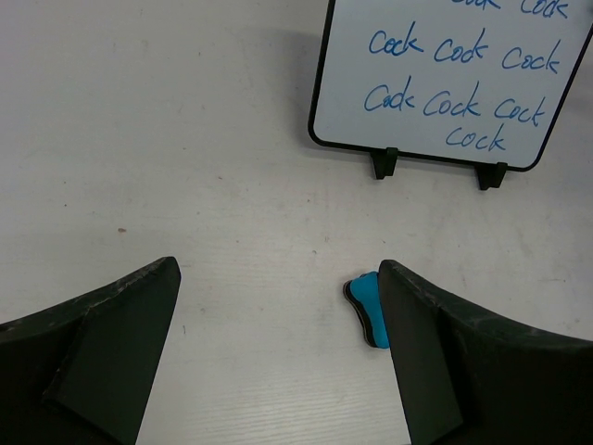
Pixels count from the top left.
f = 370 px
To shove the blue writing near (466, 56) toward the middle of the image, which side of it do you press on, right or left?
right

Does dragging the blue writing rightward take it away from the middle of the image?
yes

